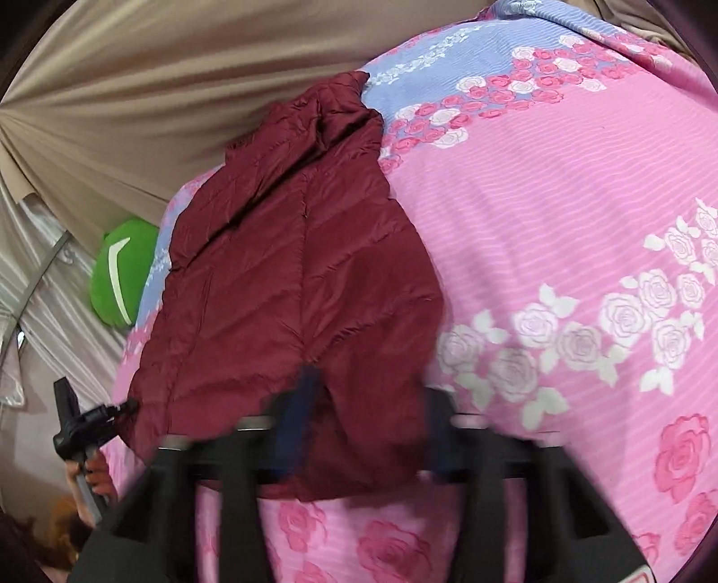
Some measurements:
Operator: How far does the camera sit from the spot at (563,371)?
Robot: Approx. 10.5cm
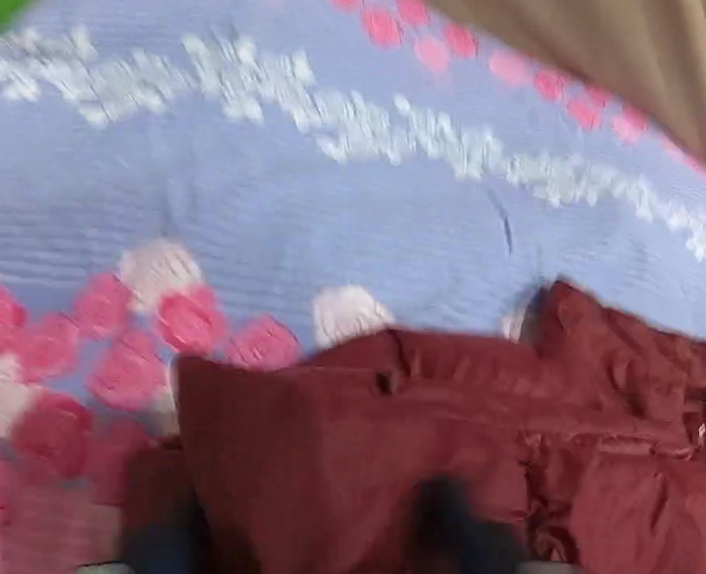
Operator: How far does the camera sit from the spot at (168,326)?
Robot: Approx. 18.8cm
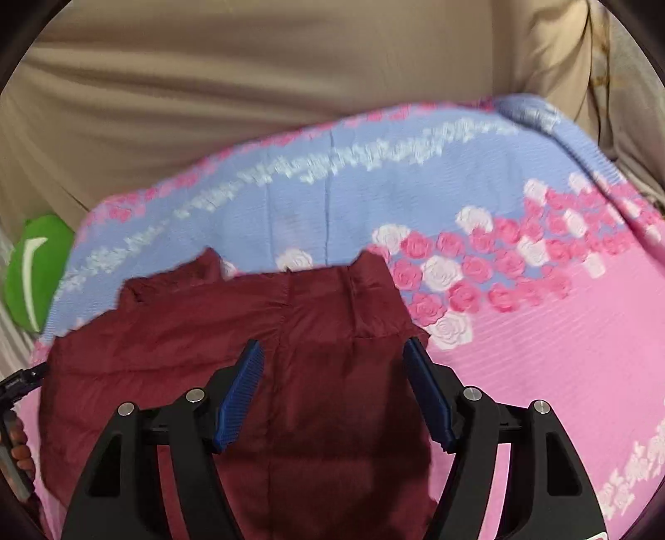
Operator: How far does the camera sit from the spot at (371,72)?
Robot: Approx. 30.9cm
